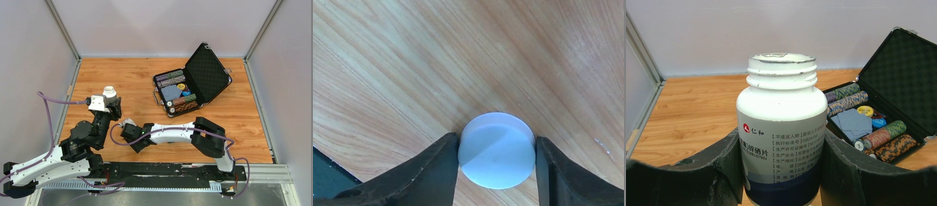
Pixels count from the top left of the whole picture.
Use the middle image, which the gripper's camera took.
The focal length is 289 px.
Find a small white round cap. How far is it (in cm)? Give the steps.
Pixel: (497, 155)
Edges: (496, 112), (496, 189)
Span in the image = 189 − 112 = 77 px
Actual span ≈ 3.9 cm
Depth = focal length × actual span / span in the image = 289 × 3.9 / 77 = 14.6 cm
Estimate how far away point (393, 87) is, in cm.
14.0
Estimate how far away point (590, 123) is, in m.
0.14
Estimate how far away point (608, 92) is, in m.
0.14
